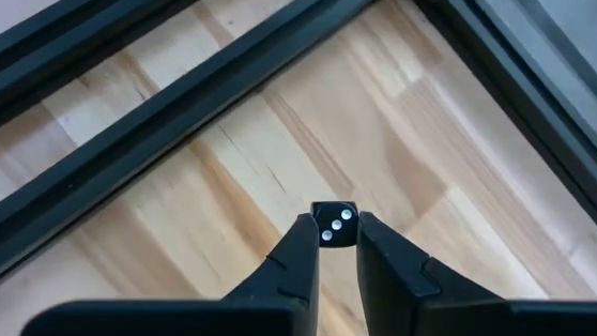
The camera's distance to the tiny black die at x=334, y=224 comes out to 11 cm.
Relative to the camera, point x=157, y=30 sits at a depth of 17 cm.
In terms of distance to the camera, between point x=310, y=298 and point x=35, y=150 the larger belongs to point x=35, y=150.
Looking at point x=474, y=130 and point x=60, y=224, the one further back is point x=474, y=130.
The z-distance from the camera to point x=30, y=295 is 15 cm.
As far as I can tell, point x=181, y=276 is 16 cm from the camera.
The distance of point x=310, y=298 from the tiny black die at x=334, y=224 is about 4 cm.
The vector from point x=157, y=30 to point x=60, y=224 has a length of 10 cm.
